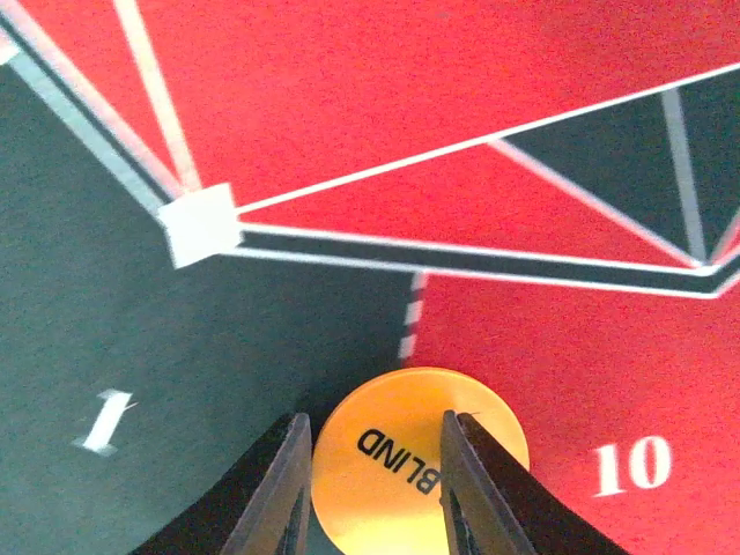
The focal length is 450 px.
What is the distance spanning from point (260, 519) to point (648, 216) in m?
0.096

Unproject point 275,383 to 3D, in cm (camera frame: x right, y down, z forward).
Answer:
(-1.9, 2.2, 9.5)

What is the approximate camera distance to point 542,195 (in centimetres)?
9.5

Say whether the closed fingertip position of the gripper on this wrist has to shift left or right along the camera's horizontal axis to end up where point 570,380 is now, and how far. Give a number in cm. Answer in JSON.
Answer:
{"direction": "right", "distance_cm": 4.5}

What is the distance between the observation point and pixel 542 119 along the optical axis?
9.2cm

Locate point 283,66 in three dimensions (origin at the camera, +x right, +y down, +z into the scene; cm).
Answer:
(-1.6, -4.0, 8.6)

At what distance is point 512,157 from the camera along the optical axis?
9.3cm

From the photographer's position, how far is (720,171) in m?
0.098

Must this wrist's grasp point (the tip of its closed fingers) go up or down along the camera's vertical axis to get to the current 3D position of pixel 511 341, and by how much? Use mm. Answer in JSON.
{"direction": "up", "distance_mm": 20}

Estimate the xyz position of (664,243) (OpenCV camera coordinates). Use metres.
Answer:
(0.066, -0.008, 0.099)

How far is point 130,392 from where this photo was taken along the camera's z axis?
92mm

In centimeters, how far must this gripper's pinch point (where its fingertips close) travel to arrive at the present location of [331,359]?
2.0

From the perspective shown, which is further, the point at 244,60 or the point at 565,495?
the point at 565,495

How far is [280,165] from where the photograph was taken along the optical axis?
0.089m

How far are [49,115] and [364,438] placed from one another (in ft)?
0.287

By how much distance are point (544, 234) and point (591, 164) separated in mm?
18

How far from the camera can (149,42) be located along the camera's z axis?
3.26 inches

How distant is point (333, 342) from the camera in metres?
0.095

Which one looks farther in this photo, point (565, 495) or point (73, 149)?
point (565, 495)

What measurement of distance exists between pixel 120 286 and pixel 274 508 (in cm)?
5.3

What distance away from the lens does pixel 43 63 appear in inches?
3.21

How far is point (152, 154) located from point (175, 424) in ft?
0.181

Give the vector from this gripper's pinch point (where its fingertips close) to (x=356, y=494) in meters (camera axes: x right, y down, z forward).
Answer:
(-0.004, 0.012, 0.000)

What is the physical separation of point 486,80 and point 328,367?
0.220 ft
